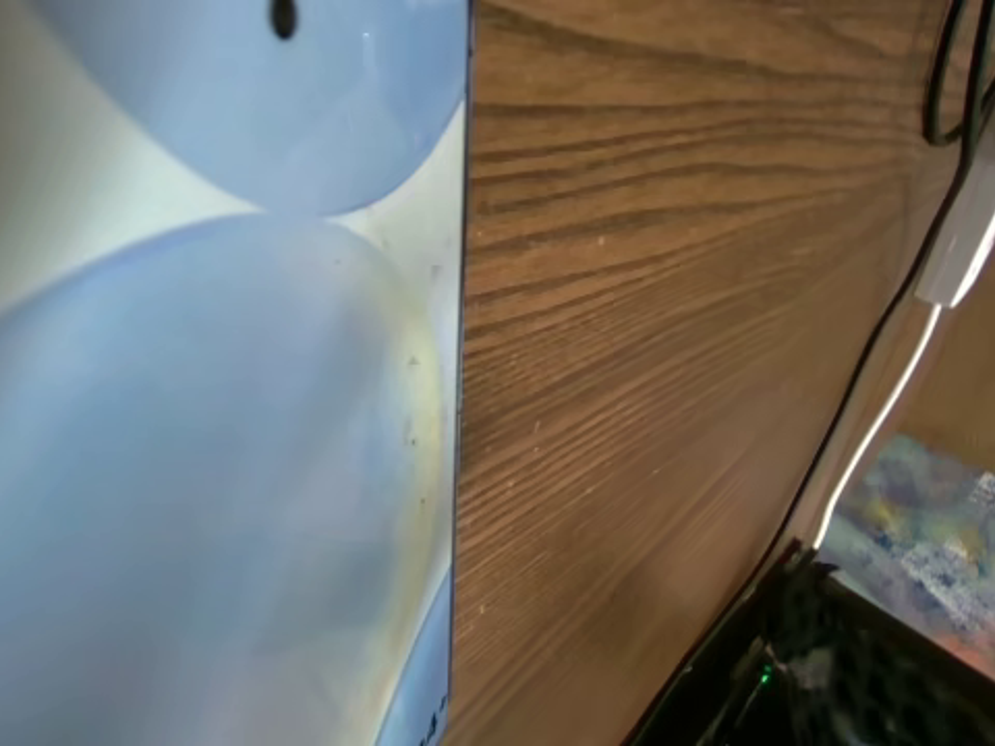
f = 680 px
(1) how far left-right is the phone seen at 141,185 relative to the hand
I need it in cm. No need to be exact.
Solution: 3 left
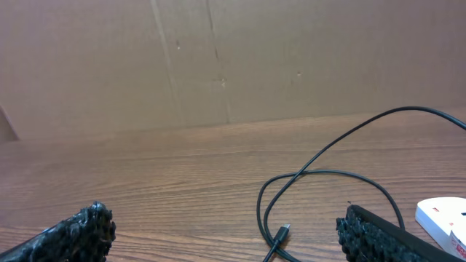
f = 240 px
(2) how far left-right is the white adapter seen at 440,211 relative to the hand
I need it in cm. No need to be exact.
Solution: 24 right
